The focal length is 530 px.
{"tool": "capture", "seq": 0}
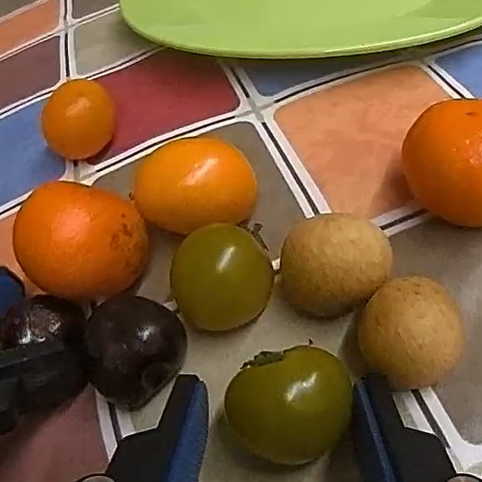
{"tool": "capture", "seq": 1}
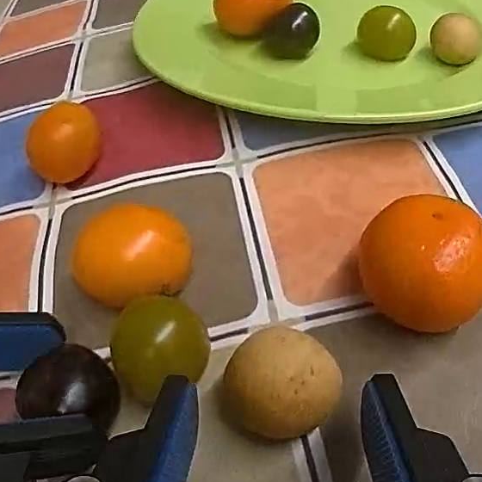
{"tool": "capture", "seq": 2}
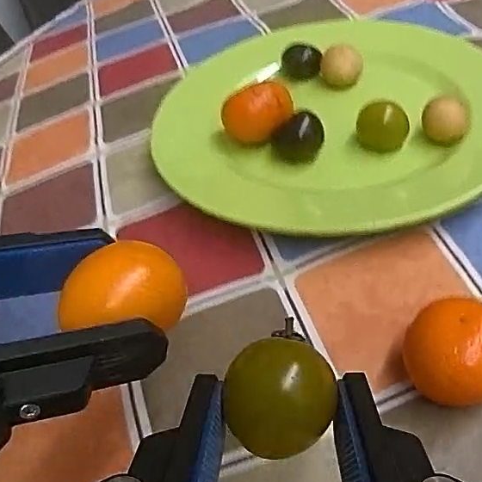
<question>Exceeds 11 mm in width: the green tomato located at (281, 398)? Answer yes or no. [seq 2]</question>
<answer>yes</answer>
